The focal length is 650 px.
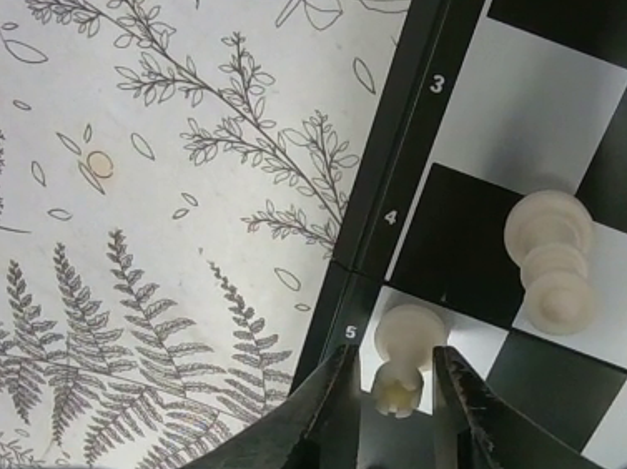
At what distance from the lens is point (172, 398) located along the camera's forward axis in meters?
0.21

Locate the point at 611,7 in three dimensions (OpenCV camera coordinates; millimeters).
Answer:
(57, -44, 122)

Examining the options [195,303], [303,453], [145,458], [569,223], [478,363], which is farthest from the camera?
[145,458]

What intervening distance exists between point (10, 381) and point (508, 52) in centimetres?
18.7

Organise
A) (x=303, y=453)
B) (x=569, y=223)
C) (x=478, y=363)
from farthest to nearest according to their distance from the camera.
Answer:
(x=478, y=363)
(x=569, y=223)
(x=303, y=453)

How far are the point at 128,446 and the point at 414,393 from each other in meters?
0.12

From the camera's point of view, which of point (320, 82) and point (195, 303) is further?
point (195, 303)

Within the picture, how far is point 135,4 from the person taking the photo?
0.542 ft

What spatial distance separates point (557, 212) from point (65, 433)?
180mm

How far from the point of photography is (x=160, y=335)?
201 millimetres

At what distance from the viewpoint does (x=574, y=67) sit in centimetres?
12.8

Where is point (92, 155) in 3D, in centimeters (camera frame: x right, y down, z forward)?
(-5.8, -2.1, 18.4)

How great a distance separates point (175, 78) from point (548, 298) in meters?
0.11

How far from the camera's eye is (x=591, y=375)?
151 millimetres

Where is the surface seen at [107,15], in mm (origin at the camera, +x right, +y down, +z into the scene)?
(-49, -53, 168)

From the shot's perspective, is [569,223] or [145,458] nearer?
[569,223]

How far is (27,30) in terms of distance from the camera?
175 mm

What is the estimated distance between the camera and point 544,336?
0.15 metres

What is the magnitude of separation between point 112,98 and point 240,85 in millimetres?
35

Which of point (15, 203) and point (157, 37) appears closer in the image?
point (157, 37)

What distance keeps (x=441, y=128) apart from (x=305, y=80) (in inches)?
1.52

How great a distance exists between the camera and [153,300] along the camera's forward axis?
0.20m

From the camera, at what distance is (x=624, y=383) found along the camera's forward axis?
14.9 centimetres
